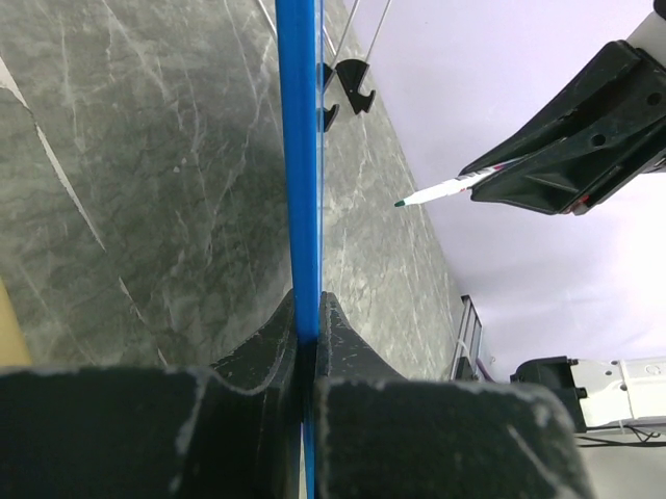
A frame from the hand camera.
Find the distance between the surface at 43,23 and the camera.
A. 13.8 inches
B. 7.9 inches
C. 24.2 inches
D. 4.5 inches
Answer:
B. 7.9 inches
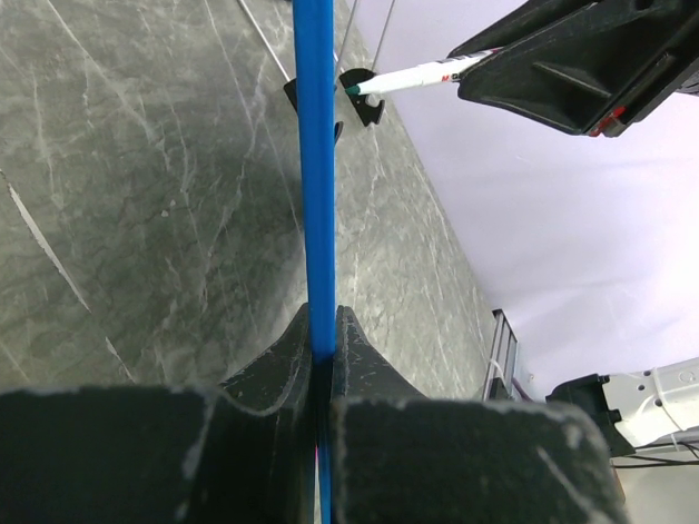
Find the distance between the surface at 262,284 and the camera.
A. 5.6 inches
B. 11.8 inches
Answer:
B. 11.8 inches
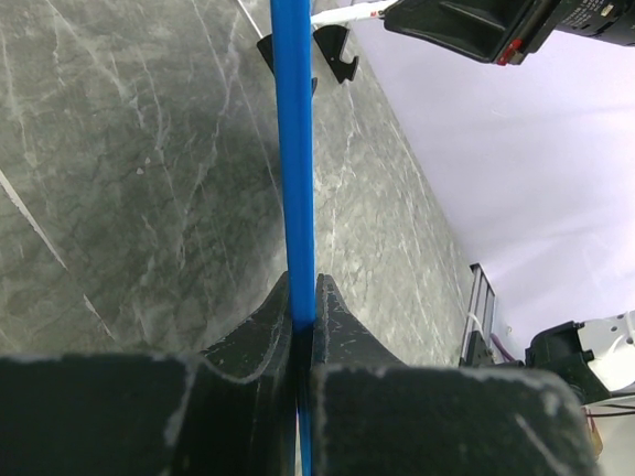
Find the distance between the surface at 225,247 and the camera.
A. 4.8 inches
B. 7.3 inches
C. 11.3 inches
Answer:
C. 11.3 inches
